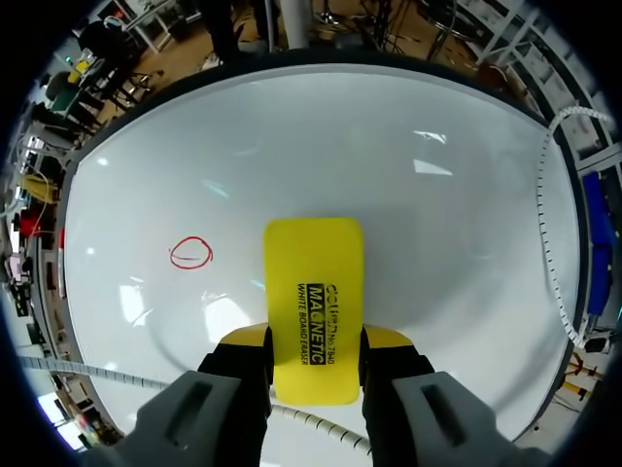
Compute the norm of the vector from the flat yellow plastic eraser located at 313,277 to the red drawn circle located at 191,253. Report lengths in m. Answer: 0.097 m
The flat yellow plastic eraser located at 313,277 is how far from the camera in m? Answer: 0.089 m
Determine the distance from pixel 174,235 to pixel 398,101. Report lengths in m. Answer: 0.208 m
What's the camera depth reading for the red drawn circle located at 191,253 in m? Answer: 0.128 m
